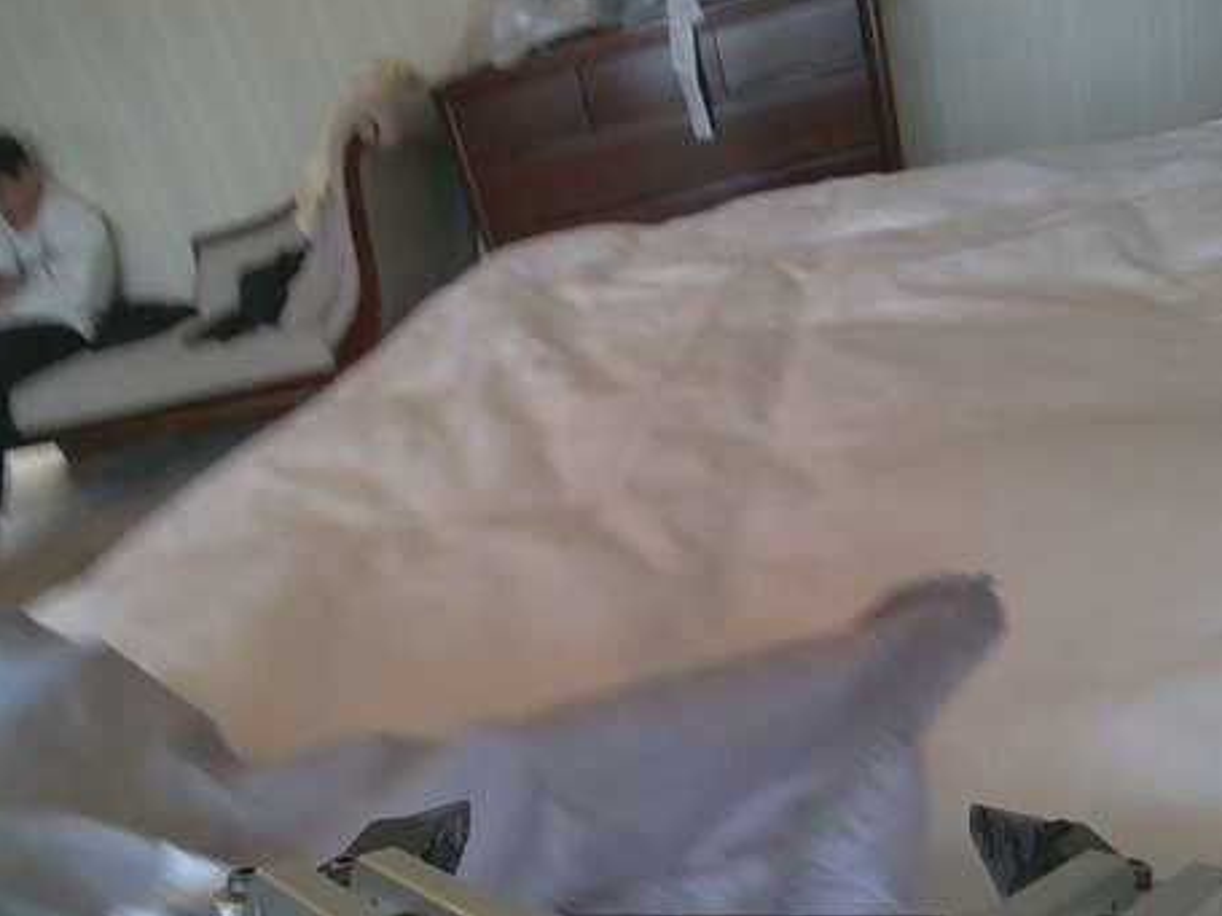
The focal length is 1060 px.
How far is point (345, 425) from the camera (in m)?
0.893
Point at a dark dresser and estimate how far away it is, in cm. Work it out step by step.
Pixel: (570, 138)
Endpoints: (456, 157), (887, 66)
Apparent span = sqrt((887 - 456)^2 + (157 - 66)^2) = 441 px
Physical span: about 115.9 cm
Depth = focal length * physical span / apparent span = 1060 * 115.9 / 441 = 278.6 cm
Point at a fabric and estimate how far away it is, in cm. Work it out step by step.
Pixel: (57, 259)
Endpoints: (38, 323), (55, 184)
Apparent span = sqrt((55 - 38)^2 + (323 - 184)^2) = 140 px
Physical span: about 49.2 cm
Depth = focal length * physical span / apparent span = 1060 * 49.2 / 140 = 372.5 cm
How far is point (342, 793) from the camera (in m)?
0.300
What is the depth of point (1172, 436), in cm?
50.4
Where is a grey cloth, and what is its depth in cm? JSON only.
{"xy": [33, 815], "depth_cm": 32.6}
